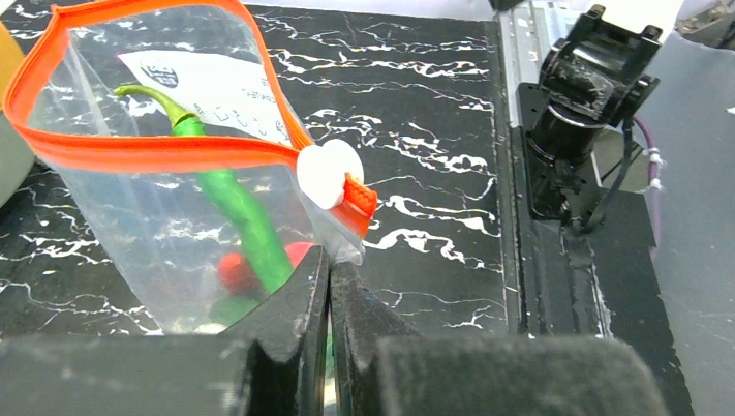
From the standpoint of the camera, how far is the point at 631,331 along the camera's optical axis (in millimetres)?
381

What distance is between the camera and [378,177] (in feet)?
1.530

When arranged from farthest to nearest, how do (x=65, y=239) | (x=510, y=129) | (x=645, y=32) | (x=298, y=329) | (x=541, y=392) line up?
1. (x=510, y=129)
2. (x=65, y=239)
3. (x=645, y=32)
4. (x=298, y=329)
5. (x=541, y=392)

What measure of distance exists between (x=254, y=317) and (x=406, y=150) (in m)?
0.413

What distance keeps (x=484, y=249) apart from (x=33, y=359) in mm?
414

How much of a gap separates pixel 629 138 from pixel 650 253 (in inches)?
4.25

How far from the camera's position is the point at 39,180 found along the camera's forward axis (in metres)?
0.440

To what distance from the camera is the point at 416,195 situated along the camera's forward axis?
455 millimetres

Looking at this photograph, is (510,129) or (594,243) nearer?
(594,243)

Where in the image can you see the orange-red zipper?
[143, 152]

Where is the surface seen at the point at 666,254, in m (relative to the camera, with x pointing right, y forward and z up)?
(0.275, 0.429, -0.042)

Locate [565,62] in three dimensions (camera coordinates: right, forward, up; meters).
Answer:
(0.171, 0.397, 0.126)

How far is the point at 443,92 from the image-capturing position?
0.549m

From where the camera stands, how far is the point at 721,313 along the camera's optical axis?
39.8 centimetres

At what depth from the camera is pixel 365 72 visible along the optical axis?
0.564m

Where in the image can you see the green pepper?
[240,208]

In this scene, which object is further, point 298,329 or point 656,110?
point 656,110

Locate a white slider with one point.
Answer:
(329, 174)

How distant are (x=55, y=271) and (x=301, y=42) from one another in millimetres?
400

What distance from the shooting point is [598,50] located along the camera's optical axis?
1.276 ft
